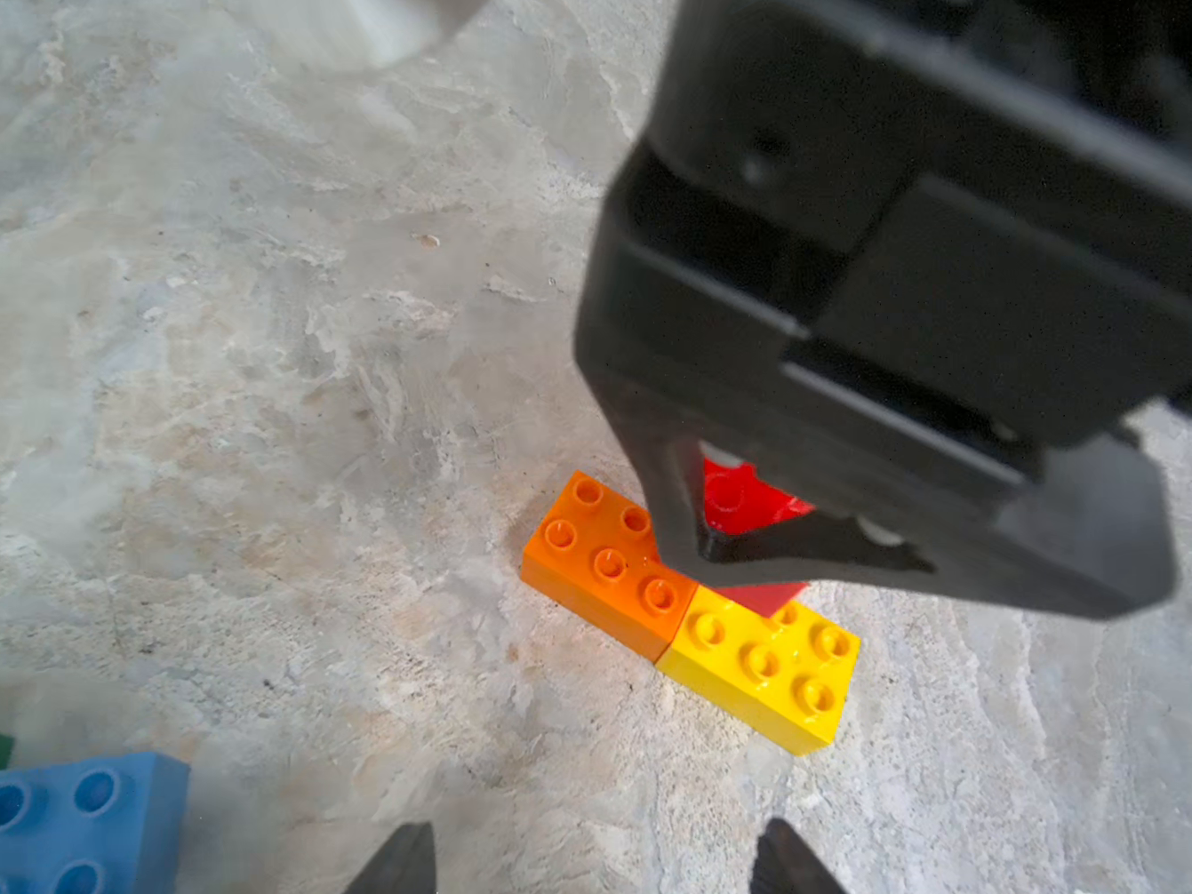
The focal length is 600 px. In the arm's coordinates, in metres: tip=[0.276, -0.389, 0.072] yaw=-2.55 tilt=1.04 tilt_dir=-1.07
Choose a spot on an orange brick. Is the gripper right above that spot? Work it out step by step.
Orange brick: at (593, 562)
Spot straight below the gripper: (560, 862)
Offset right in the picture ≈ 0.005 m
Offset up in the picture ≈ 0.069 m
Picture right, in the arm's axes = (cos(yaw), sin(yaw)) = (cos(-2.55), sin(-2.55)) = (-0.830, -0.558)
Picture up, in the arm's axes = (-sin(yaw), cos(yaw)) = (0.558, -0.830)
Move = offset right × picture right + offset up × picture up = 0.005 × (-0.830, -0.558) + 0.069 × (0.558, -0.830) = (0.034, -0.060) m
Target = tip + move = (0.276, -0.389) + (0.034, -0.060) = (0.310, -0.449) m
Distance to move = √(0.034² + (-0.060)²) = 0.069 m
Lined up (within 0.02 m)? 0.069 ≥ 0.02, so no
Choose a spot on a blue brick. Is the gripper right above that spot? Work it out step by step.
Blue brick: at (65, 885)
Spot straight below the gripper: (560, 862)
Offset right in the picture ≈ -0.102 m
Offset up in the picture ≈ -0.005 m
Picture right, in the arm's axes = (cos(yaw), sin(yaw)) = (cos(-2.55), sin(-2.55)) = (-0.830, -0.558)
Picture up, in the arm's axes = (-sin(yaw), cos(yaw)) = (0.558, -0.830)
Move = offset right × picture right + offset up × picture up = -0.102 × (-0.830, -0.558) + (-0.005) × (0.558, -0.830) = (0.082, 0.061) m
Target = tip + move = (0.276, -0.389) + (0.082, 0.061) = (0.358, -0.328) m
Distance to move = √(0.082² + 0.061²) = 0.102 m
Lined up (within 0.02 m)? 0.102 ≥ 0.02, so no
